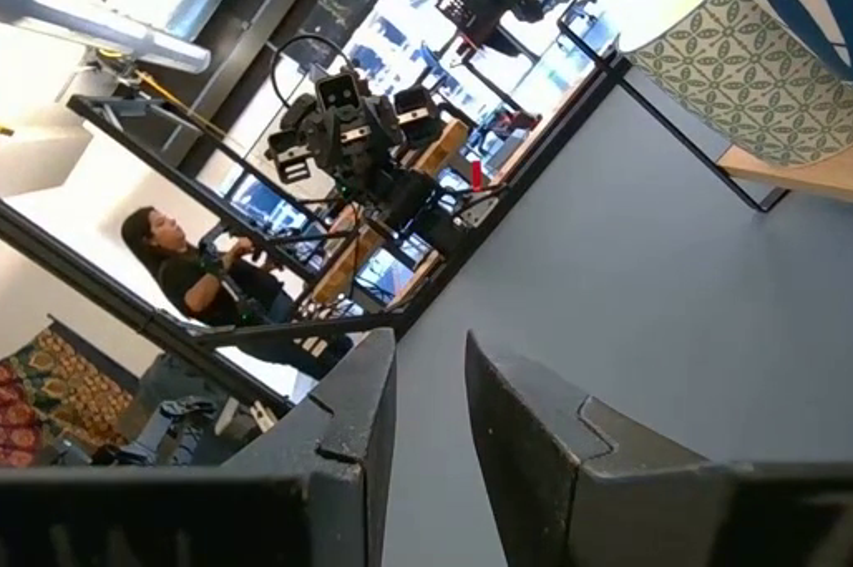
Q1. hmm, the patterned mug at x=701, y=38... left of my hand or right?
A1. Right.

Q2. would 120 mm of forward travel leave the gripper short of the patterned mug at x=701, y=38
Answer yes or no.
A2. Yes.

